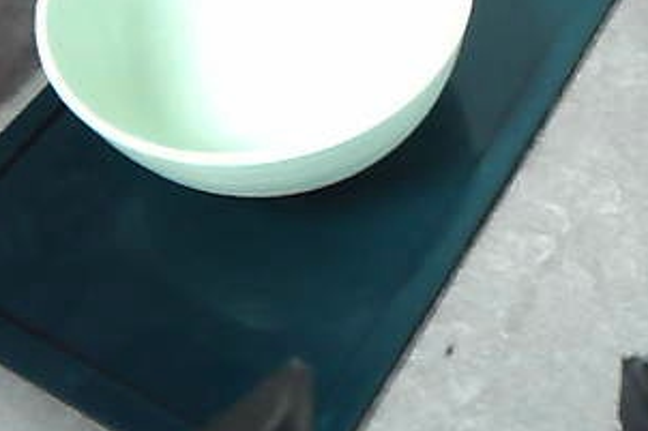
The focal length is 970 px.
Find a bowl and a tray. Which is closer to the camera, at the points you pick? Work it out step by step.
Bowl: pixel (254, 13), depth ≈ 35.3 cm
Tray: pixel (134, 292), depth ≈ 31.2 cm
Depths: 31.2 < 35.3
Closer: tray
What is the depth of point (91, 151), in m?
0.342
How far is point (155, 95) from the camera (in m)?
0.328
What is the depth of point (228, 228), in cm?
32.4
